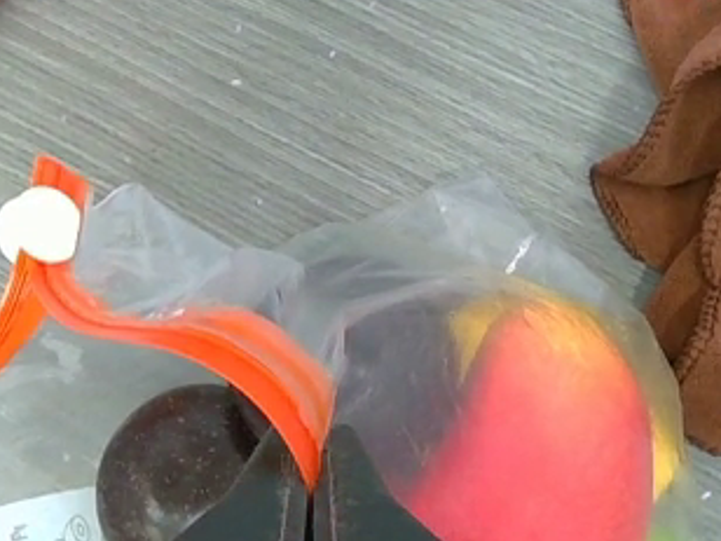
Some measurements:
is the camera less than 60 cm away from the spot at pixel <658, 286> Yes
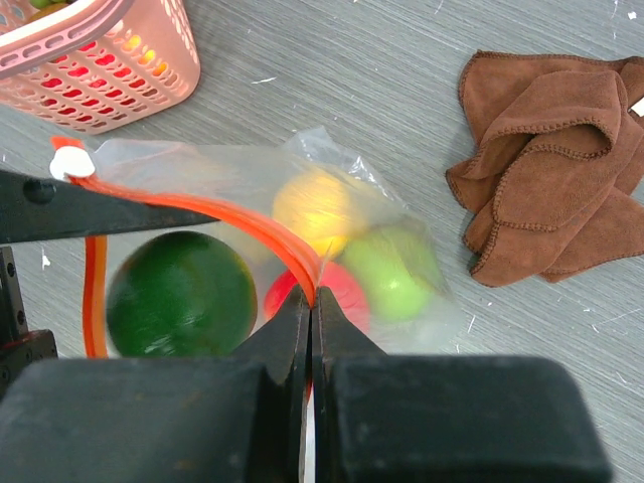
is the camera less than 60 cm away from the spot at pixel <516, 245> Yes
